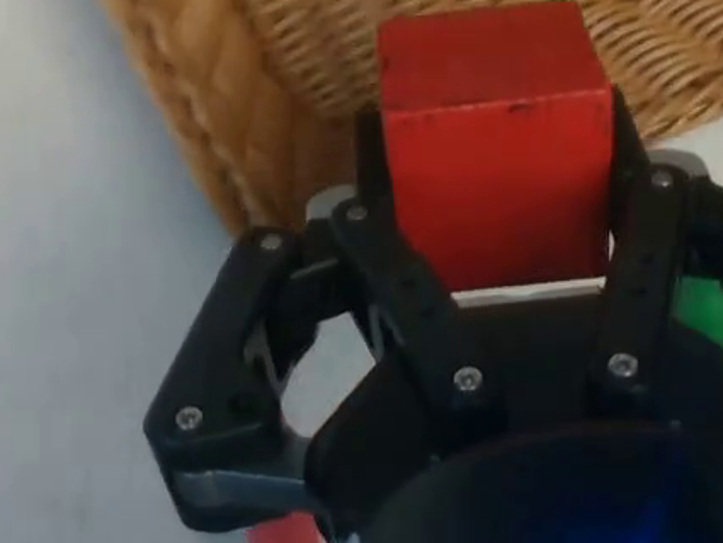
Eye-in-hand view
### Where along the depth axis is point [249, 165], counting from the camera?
12.4 inches or so.

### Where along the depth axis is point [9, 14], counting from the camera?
13.5 inches or so.

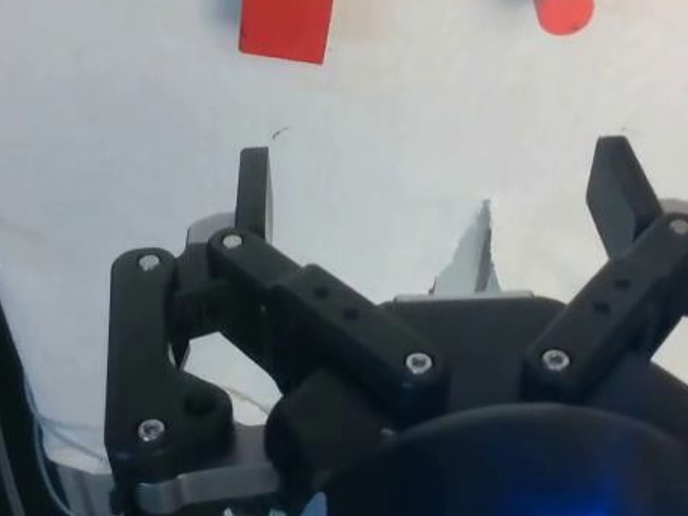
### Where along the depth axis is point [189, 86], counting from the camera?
23.5 inches or so.

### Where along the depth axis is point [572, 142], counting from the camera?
24.5 inches or so.

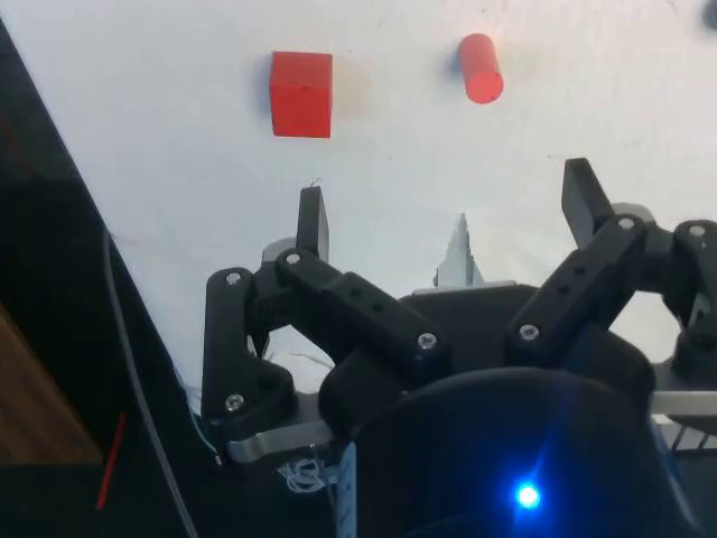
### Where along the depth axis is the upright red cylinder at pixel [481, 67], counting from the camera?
20.7 inches or so.

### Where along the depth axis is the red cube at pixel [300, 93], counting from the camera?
21.4 inches or so.

